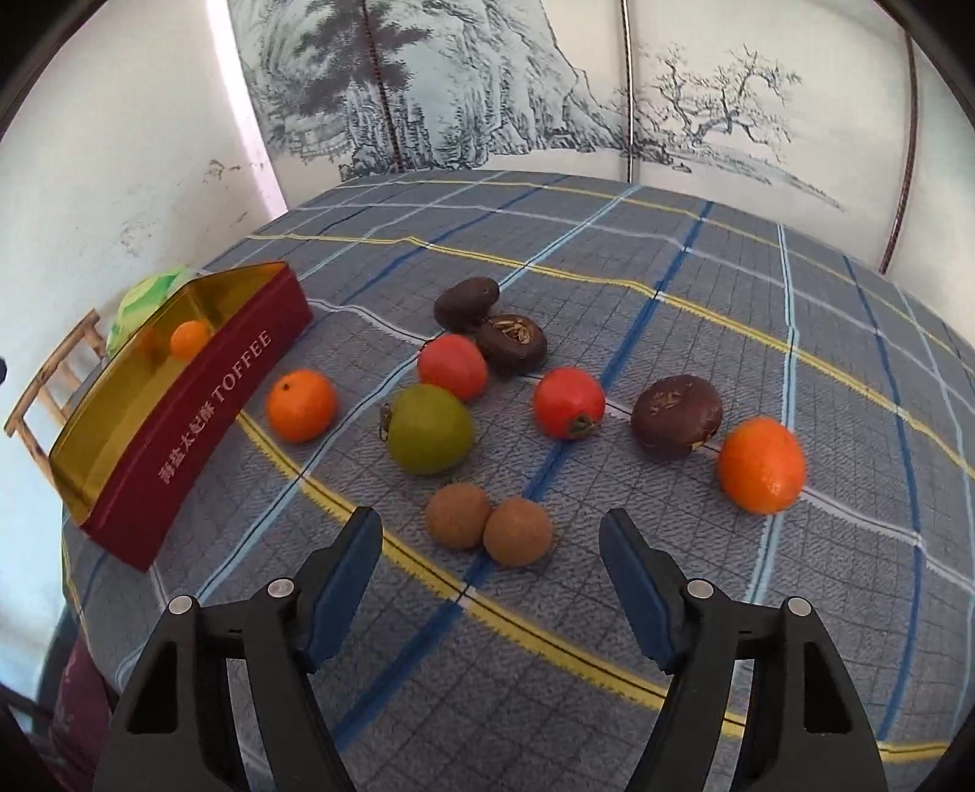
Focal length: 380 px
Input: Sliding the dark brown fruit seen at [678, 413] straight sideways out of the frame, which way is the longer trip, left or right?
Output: left
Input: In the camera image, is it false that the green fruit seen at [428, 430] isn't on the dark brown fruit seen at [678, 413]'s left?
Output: yes
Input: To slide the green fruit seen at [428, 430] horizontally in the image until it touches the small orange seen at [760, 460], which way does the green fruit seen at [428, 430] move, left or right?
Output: right
